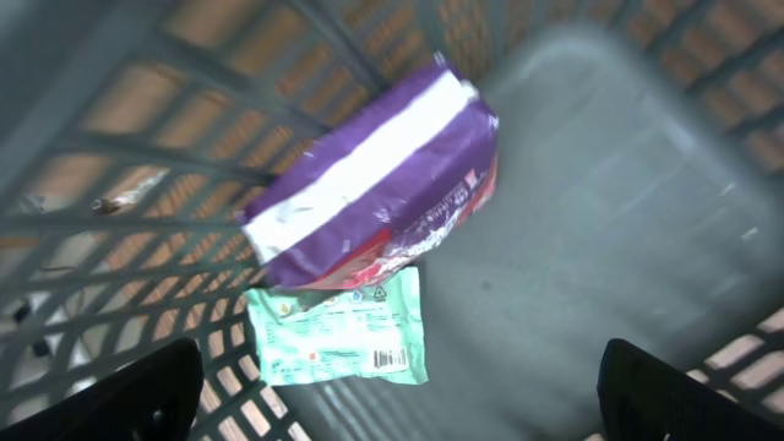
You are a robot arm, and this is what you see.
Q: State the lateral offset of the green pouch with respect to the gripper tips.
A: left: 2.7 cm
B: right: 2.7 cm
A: A
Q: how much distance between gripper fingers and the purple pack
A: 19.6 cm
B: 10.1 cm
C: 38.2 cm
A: B
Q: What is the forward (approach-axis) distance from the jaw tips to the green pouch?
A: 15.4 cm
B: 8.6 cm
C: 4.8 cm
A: A
